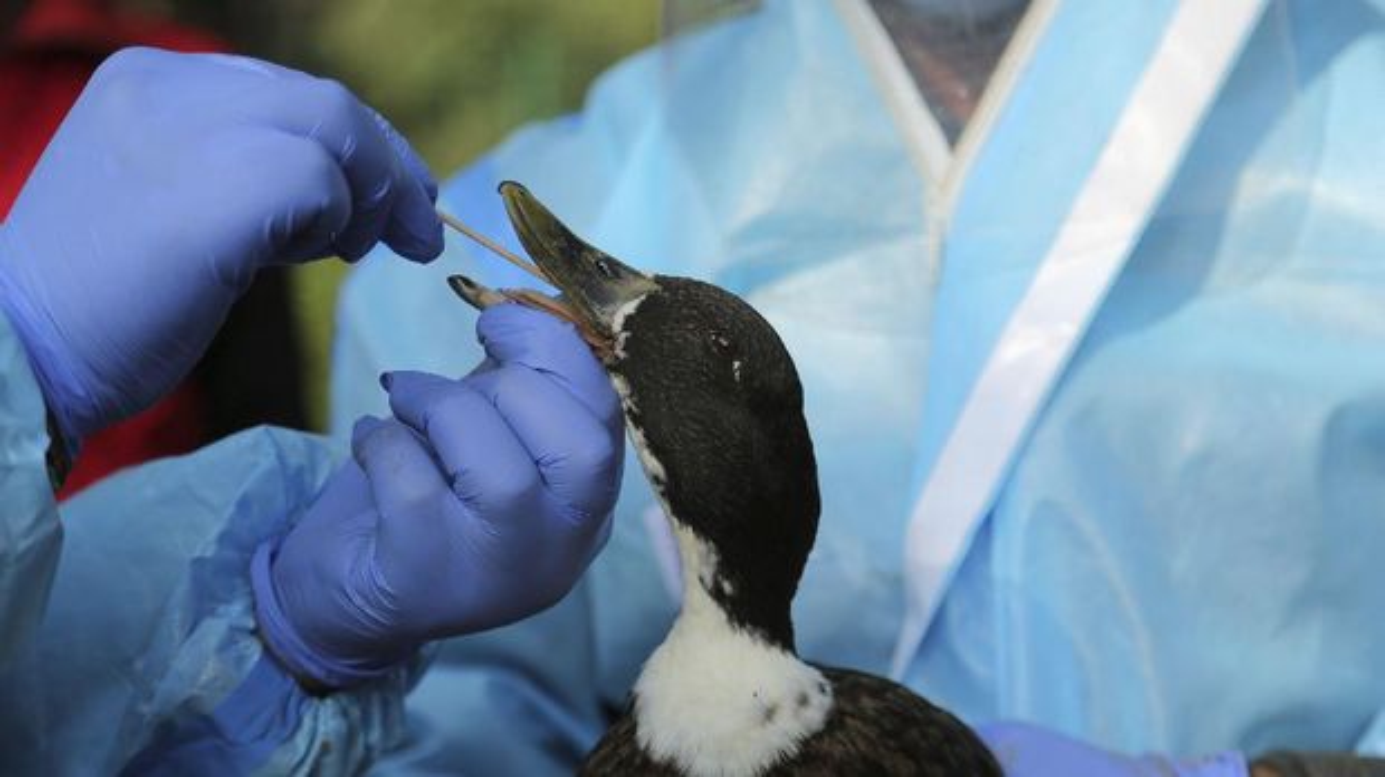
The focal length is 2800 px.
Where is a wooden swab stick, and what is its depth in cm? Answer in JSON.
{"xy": [492, 246], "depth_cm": 77.9}
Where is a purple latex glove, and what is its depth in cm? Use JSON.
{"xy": [450, 505], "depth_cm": 74.7}
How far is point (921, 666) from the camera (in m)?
0.91
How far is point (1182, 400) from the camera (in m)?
0.88
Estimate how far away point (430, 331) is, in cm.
97.5
